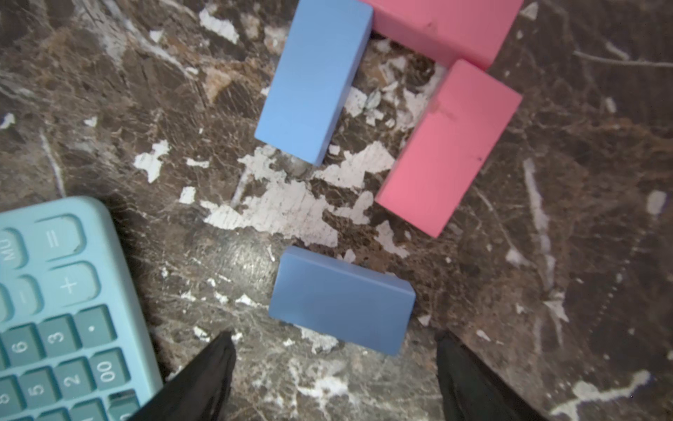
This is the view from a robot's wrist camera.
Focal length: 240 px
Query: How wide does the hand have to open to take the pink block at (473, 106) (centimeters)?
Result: 2.9cm
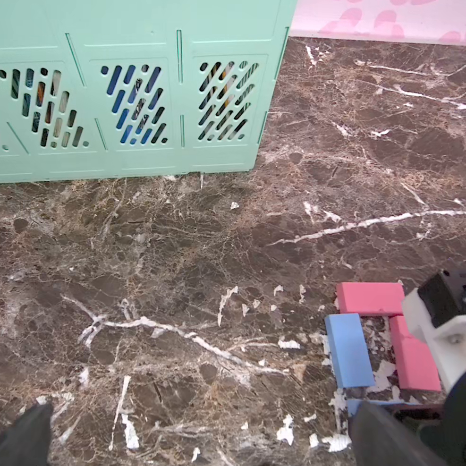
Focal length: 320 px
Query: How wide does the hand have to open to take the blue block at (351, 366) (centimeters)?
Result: 3.3cm
